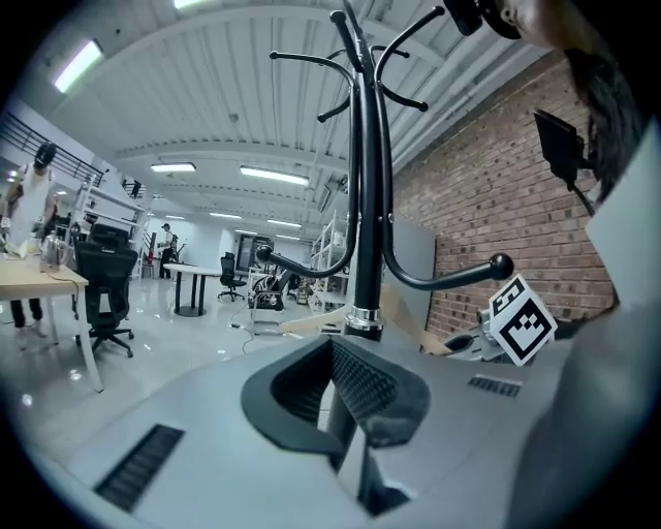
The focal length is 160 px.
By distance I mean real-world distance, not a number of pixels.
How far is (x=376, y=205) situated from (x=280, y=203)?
15.124ft

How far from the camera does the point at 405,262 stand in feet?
3.521

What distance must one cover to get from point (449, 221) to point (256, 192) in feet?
14.966

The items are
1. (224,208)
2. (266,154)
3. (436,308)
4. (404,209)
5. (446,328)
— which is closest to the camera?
(446,328)

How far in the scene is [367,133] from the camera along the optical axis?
177 mm

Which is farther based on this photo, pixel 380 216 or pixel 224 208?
pixel 224 208

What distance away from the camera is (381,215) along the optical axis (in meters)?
0.180

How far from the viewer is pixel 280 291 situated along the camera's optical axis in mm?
2270

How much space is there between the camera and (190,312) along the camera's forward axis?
6.816 ft

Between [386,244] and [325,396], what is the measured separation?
1449 mm

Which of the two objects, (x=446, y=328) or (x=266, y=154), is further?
(x=266, y=154)

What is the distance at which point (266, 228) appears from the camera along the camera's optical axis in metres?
4.965

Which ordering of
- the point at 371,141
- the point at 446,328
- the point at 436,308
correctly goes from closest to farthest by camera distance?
1. the point at 371,141
2. the point at 446,328
3. the point at 436,308

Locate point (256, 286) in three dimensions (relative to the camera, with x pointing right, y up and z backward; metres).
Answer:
(-1.142, -0.371, -2.287)

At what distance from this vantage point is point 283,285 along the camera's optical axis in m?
2.294

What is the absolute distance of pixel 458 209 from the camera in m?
1.009

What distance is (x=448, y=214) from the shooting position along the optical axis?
1.101 metres

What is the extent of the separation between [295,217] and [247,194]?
1652 mm

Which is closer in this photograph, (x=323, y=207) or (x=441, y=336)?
(x=441, y=336)

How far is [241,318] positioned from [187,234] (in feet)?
13.680

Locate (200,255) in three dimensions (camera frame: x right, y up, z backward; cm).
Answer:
(-430.0, 24.3, -433.2)

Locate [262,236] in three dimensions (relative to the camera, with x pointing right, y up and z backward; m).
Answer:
(-2.391, 0.962, -5.268)

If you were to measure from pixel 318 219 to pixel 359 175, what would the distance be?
15.795ft
